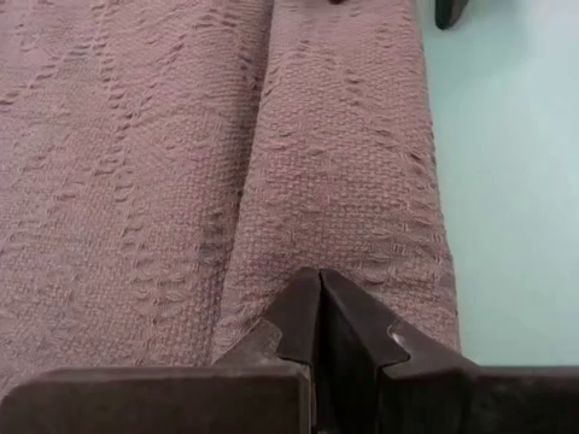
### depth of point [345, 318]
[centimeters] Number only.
7.7

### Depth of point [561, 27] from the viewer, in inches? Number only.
6.2

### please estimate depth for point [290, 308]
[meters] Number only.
0.080

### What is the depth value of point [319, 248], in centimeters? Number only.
10.5

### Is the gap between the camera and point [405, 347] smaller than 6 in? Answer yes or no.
Yes

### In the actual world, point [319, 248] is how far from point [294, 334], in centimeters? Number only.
3.9

